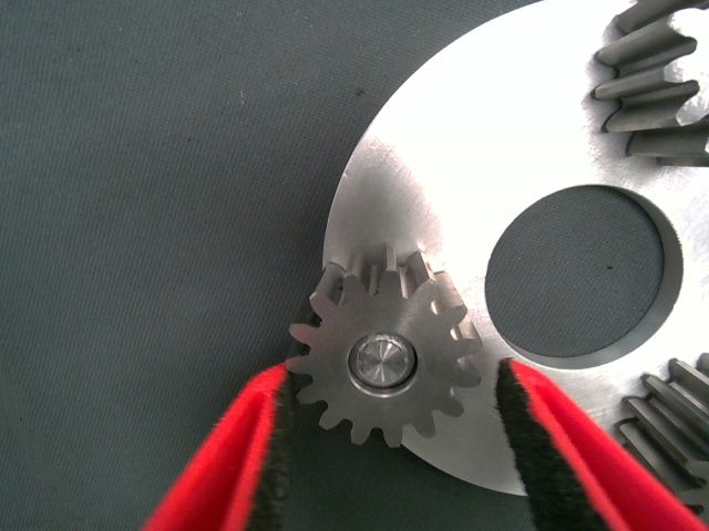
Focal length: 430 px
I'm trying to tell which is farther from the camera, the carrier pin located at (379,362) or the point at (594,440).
the carrier pin located at (379,362)
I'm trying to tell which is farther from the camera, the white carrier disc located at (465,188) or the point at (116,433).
the point at (116,433)
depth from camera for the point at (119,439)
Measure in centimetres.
13.9 cm
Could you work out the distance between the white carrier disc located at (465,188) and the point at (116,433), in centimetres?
13.3 cm
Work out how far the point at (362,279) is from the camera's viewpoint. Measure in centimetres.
9.6 cm
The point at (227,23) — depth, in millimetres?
107 mm
